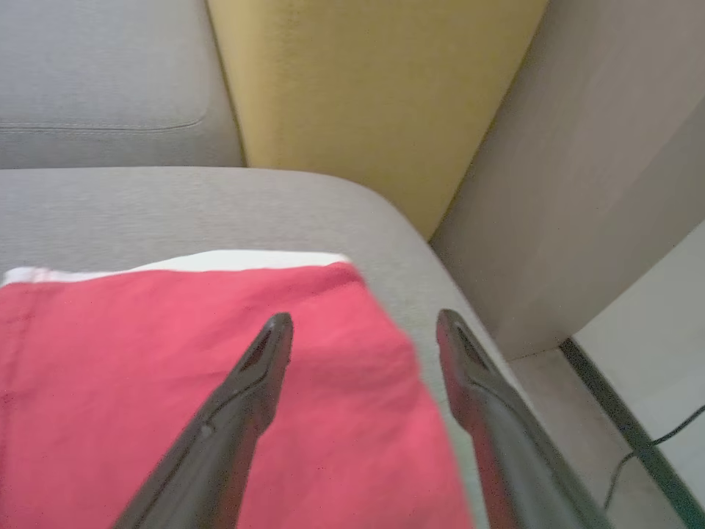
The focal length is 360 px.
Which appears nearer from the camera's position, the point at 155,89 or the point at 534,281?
the point at 155,89

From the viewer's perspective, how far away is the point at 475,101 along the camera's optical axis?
44.2 cm

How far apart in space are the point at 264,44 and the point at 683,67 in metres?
0.397

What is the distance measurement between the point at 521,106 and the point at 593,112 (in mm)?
102

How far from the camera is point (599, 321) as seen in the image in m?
0.667

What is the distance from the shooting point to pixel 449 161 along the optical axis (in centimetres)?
49.6

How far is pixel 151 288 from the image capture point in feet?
0.612

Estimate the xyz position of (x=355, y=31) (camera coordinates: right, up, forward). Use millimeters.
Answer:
(3, 216, 350)

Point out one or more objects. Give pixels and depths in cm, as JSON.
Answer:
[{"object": "folded red garment", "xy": [182, 382], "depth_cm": 16.2}]

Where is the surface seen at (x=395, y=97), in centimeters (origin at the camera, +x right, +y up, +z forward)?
(4.7, 18.0, 40.4)

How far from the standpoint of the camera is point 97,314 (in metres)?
0.174

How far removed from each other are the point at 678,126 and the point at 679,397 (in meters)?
0.468

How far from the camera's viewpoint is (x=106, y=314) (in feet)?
0.575

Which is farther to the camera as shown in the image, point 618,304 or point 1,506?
point 618,304

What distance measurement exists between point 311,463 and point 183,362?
0.075m

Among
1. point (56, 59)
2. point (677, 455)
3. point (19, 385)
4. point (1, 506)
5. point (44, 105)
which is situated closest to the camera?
point (1, 506)

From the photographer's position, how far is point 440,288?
0.275m

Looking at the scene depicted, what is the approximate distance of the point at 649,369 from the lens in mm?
591
